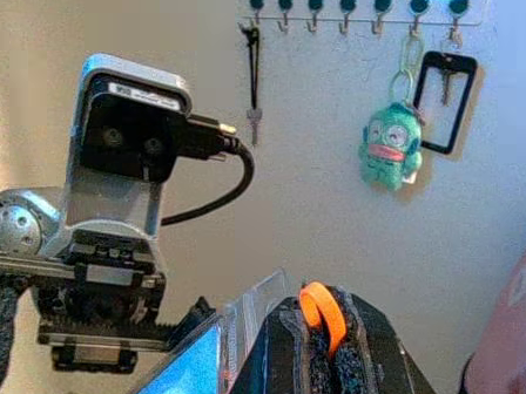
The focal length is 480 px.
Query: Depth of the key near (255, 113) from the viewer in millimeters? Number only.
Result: 650
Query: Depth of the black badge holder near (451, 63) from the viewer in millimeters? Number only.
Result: 498
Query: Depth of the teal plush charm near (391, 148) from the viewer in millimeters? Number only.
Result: 546
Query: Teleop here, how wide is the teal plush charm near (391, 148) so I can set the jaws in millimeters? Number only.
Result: 71
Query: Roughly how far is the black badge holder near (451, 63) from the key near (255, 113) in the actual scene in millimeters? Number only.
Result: 259
